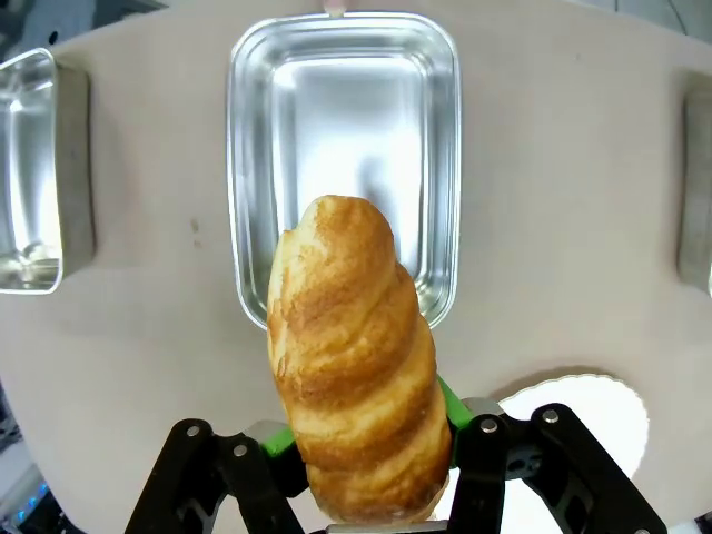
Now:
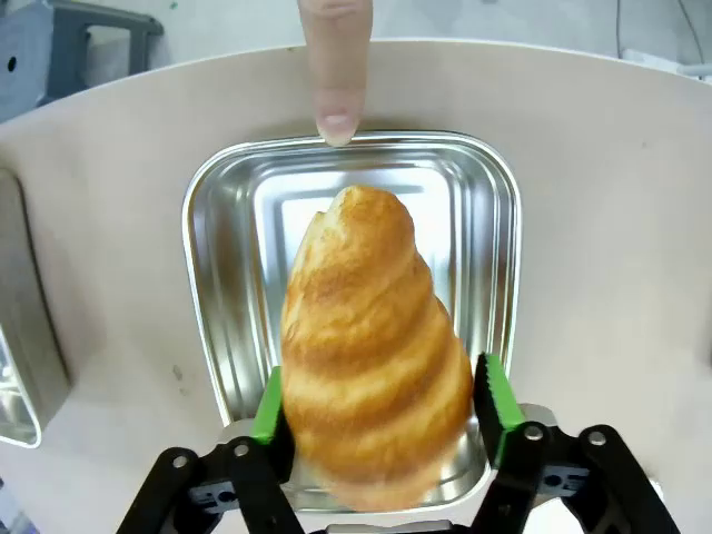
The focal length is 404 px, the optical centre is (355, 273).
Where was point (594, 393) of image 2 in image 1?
[560, 271]
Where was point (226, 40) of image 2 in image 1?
hidden
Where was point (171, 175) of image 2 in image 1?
[216, 64]
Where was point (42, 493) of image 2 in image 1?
[41, 391]
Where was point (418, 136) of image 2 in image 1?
[388, 14]
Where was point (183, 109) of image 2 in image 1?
[229, 20]
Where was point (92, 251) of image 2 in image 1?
[142, 125]
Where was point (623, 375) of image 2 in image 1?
[586, 257]
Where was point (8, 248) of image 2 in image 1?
[72, 117]
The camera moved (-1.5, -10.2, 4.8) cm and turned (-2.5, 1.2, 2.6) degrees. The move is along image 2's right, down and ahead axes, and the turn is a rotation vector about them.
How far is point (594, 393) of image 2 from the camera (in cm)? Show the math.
In image 1: (560, 271)
Lens distortion: too large to triangulate
Depth ~ 23.5 cm
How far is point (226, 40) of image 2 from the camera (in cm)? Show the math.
In image 1: hidden, so can't triangulate
Depth ~ 95.0 cm
